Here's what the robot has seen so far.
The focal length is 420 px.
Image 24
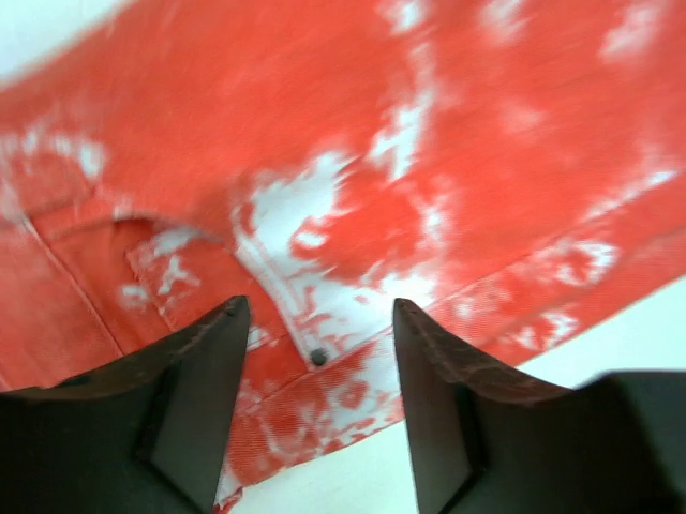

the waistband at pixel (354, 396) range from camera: 19.2 cm
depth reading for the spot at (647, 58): 19.0 cm
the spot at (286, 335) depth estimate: 18.5 cm
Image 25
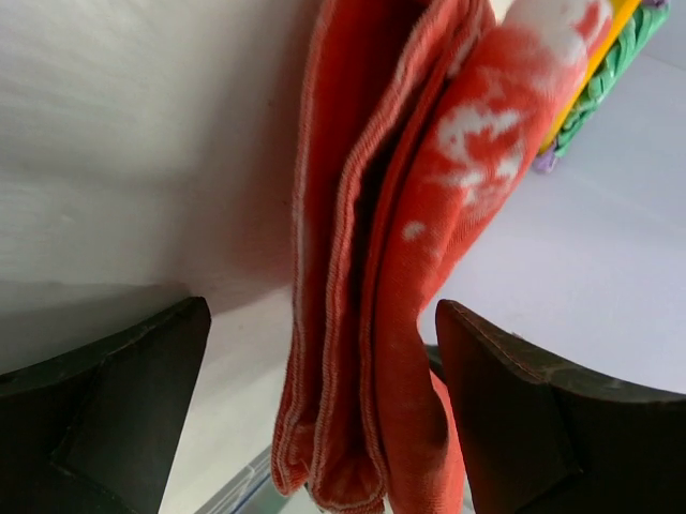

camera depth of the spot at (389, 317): 11.2 cm
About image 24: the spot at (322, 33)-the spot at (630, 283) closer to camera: the spot at (322, 33)
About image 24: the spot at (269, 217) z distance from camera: 17.5 cm
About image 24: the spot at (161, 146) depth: 16.5 cm
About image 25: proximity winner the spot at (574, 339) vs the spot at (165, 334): the spot at (165, 334)
